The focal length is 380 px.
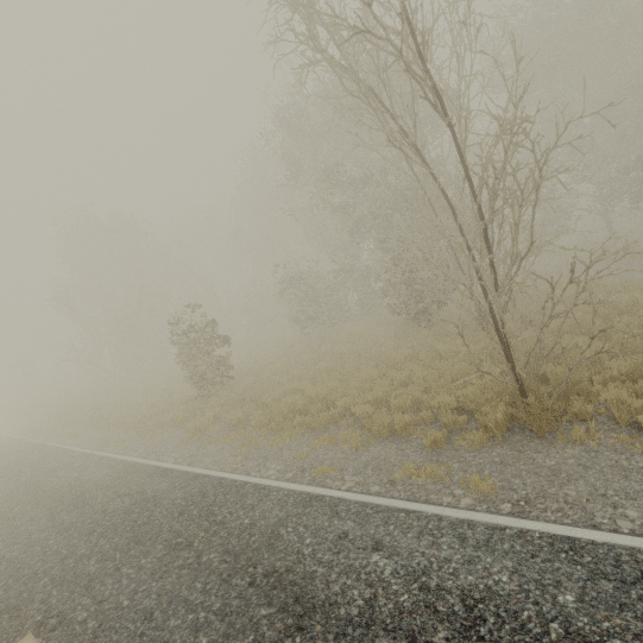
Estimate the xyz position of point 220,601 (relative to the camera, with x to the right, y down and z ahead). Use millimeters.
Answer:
(-1167, 3253, 4350)

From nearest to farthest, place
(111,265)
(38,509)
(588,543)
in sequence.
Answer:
(588,543)
(38,509)
(111,265)

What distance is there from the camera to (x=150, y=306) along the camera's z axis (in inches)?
1204

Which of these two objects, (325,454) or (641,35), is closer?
(325,454)

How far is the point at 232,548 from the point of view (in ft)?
17.4

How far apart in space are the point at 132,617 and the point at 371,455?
4281mm

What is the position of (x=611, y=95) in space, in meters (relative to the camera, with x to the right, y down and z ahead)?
(18.44, -14.32, 24.18)

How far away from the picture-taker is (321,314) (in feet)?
73.3

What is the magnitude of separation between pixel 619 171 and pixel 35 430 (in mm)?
34229

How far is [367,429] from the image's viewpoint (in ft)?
27.0

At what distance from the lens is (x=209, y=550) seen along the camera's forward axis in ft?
17.7

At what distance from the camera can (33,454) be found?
14.4 m

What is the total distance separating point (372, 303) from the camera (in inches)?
942

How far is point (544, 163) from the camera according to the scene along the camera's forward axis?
5839 millimetres

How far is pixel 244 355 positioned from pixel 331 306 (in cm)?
578

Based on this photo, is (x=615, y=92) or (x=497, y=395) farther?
(x=615, y=92)

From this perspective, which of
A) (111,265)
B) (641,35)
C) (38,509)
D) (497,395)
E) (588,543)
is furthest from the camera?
(111,265)

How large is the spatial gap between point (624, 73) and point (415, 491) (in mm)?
27959

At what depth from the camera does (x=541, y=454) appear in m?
5.66

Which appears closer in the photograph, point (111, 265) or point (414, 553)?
point (414, 553)

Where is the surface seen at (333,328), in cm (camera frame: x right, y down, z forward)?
(69, 42, 2158)

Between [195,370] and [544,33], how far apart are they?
27.3 m
